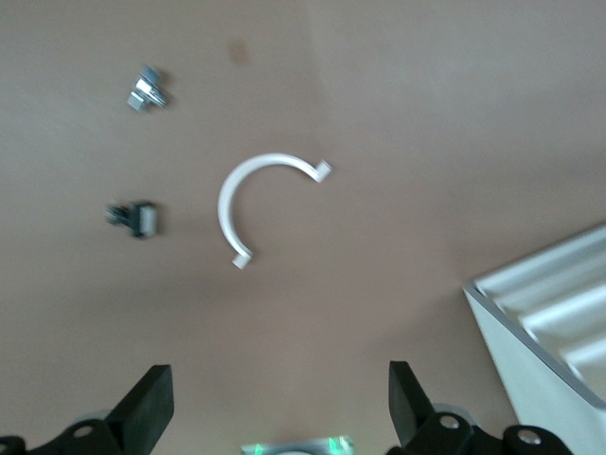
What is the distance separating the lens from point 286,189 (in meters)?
0.532

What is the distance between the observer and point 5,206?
534 millimetres

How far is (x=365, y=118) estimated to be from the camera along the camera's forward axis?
508mm

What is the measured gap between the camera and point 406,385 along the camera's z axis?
0.416 feet

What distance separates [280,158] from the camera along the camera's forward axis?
0.512m

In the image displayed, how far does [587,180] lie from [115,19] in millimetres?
694

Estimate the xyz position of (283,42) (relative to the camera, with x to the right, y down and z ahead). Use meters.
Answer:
(-0.030, -0.251, 0.484)

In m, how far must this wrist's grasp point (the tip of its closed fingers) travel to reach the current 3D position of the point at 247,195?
0.394

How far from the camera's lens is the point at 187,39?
1.583 ft

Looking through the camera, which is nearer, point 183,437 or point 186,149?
point 186,149

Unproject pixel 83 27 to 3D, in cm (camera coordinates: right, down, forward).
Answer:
(-29.2, -26.7, 47.8)

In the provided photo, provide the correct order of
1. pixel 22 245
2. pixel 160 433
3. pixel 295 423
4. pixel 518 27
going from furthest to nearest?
pixel 295 423 > pixel 22 245 > pixel 518 27 > pixel 160 433

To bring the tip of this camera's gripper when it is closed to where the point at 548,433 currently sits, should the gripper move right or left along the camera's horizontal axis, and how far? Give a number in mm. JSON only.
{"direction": "right", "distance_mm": 74}

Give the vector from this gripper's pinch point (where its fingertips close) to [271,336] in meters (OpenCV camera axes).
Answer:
(-0.045, 0.105, 0.424)

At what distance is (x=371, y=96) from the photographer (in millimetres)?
501

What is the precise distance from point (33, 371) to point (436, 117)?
0.747 meters

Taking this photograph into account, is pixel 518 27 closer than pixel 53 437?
Yes

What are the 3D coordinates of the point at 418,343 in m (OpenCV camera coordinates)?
(0.184, 0.182, 0.594)

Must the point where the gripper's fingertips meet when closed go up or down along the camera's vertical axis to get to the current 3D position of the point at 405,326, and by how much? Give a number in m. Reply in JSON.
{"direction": "down", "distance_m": 0.090}

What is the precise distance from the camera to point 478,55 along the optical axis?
1.606 ft

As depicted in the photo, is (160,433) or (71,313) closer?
(160,433)

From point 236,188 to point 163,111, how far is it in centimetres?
14.4

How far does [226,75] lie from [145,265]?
0.304 m

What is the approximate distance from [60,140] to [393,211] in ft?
1.595

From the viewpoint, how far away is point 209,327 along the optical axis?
0.584 meters

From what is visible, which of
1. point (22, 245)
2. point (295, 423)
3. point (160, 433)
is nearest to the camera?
point (160, 433)

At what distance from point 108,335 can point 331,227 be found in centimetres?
39.8
